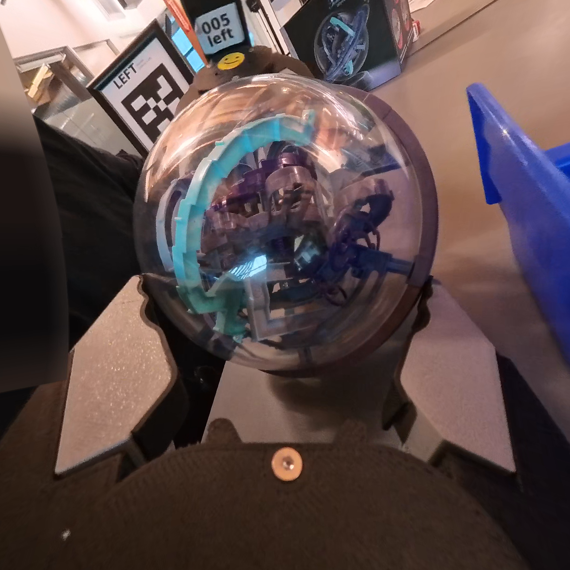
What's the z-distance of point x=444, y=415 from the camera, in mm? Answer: 62 mm.
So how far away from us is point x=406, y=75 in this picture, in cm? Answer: 44.4 cm.
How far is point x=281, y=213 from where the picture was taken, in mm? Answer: 101 mm.
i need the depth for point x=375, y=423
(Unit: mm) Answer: 139 mm.
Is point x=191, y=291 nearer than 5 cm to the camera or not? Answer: No.
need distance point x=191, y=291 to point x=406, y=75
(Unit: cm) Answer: 55.2 cm.
